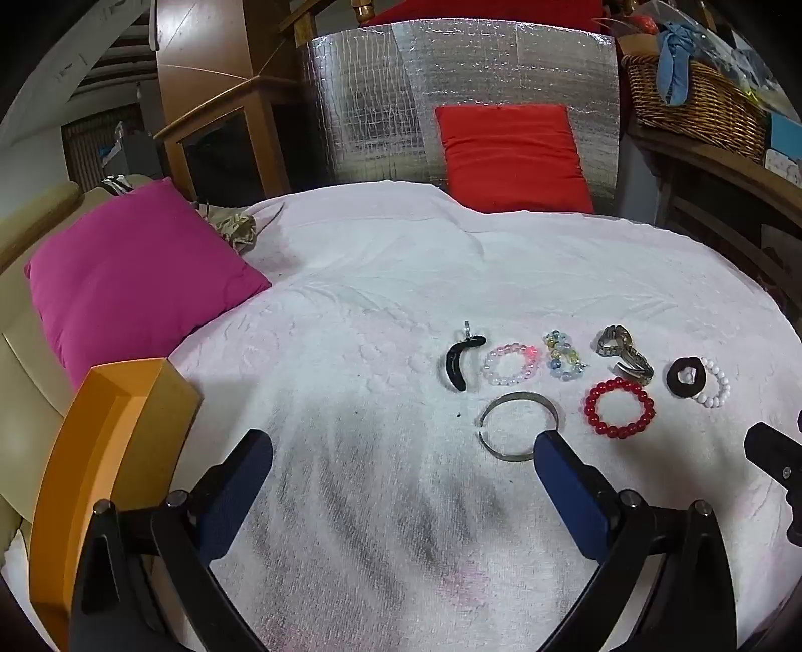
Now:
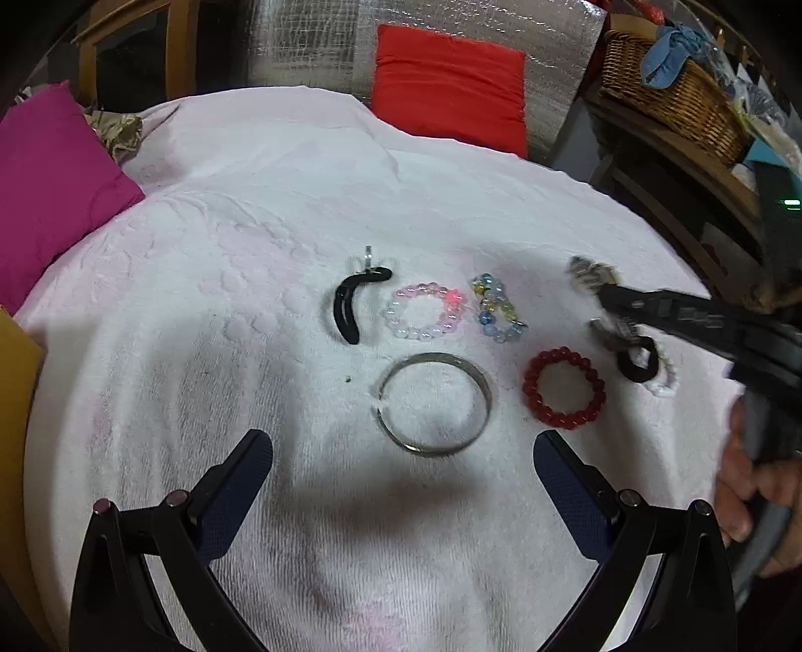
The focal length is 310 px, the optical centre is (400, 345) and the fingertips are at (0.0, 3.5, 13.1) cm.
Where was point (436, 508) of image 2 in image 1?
[518, 496]
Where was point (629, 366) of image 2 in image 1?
[678, 385]
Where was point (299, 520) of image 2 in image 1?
[422, 503]
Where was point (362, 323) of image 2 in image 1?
[466, 376]
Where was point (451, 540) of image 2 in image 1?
[528, 519]
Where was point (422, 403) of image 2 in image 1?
[510, 427]
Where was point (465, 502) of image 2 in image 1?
[539, 492]
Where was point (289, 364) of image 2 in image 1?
[416, 406]
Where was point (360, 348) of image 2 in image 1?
[466, 394]
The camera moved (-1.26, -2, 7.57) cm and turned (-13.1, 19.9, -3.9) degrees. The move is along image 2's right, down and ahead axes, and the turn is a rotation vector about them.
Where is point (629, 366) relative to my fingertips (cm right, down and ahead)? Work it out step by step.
Match in image 1: (678, 385)
Lens distortion: too large to triangulate
Depth by eye ≈ 18.7 cm
Right of the camera ≈ 17.3 cm
Down from the camera ≈ 1.6 cm
From the fingertips = (right, down, depth) − fingertips = (17.3, 1.6, 18.7) − (0.0, 3.5, 13.1) = (17.3, -1.9, 5.6) cm
Would the fingertips close on that exact spot? no
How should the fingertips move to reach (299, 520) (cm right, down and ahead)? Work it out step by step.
Match in image 1: (422, 503)
Lens distortion: too large to triangulate
Depth by eye ≈ 11.6 cm
Right of the camera ≈ -4.5 cm
Down from the camera ≈ 7.7 cm
From the fingertips = (right, down, depth) − fingertips = (-4.5, 7.7, 11.6) − (0.0, 3.5, 13.1) = (-4.5, 4.2, -1.5) cm
Would the fingertips close on that exact spot? no
